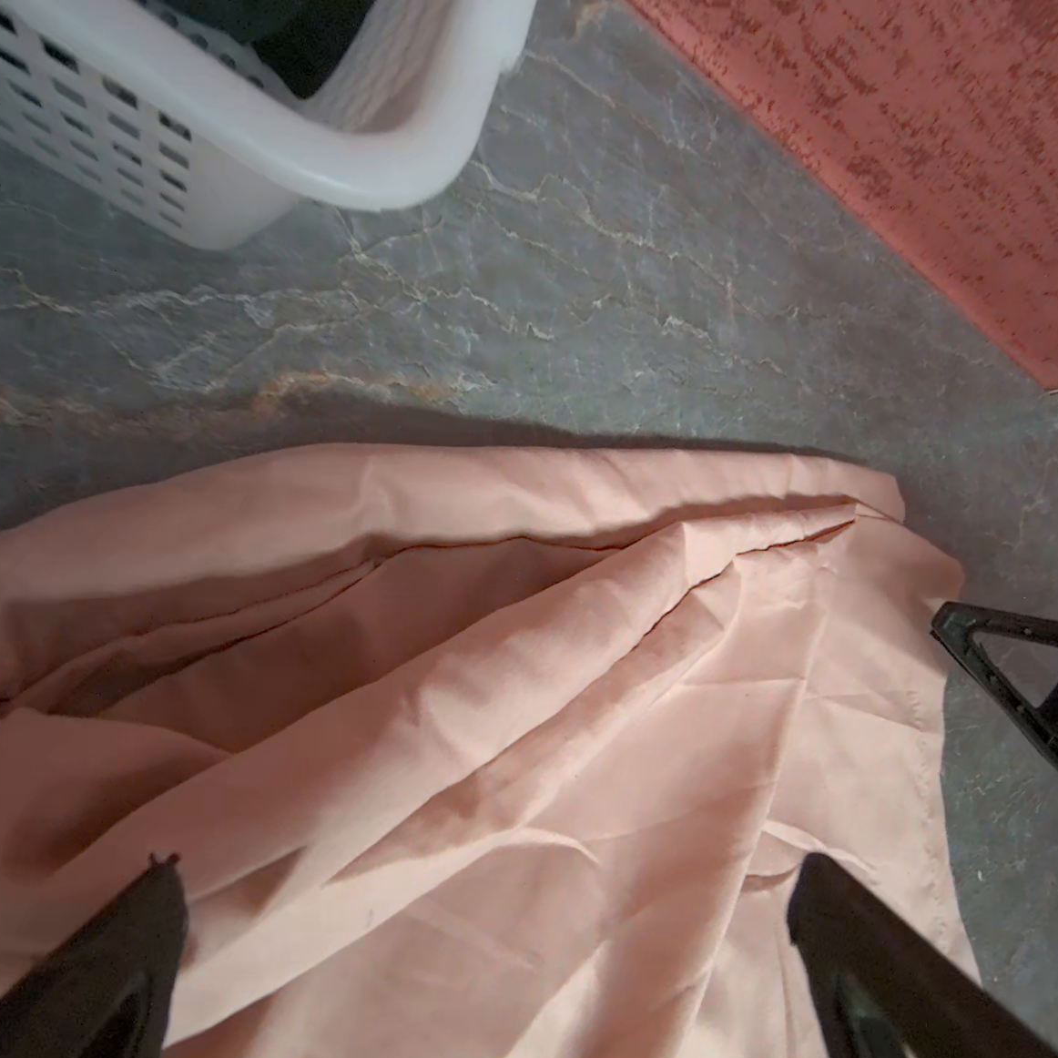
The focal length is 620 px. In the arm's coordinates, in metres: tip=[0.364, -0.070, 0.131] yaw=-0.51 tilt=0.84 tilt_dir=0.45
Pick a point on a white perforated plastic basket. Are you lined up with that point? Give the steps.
White perforated plastic basket: at (7, 70)
Where the gripper would land, going straight down: (356, 826)
Gap right in the picture: about -0.080 m
Gap up in the picture: about 0.151 m
Picture right, in the arm's axes = (cos(yaw), sin(yaw)) = (cos(-0.51), sin(-0.51)) = (0.873, -0.488)
Picture up, in the arm's axes = (-sin(yaw), cos(yaw)) = (0.488, 0.873)
Move = gap right * picture right + gap up * picture up = -0.080 * (0.873, -0.488) + 0.151 * (0.488, 0.873) = (0.004, 0.171) m
Target = tip + move = (0.364, -0.070) + (0.004, 0.171) = (0.368, 0.101) m
Distance to move = sqrt(0.004^2 + 0.171^2) = 0.171 m
Lined up (within 0.02 m)? 0.171 >= 0.02, so no
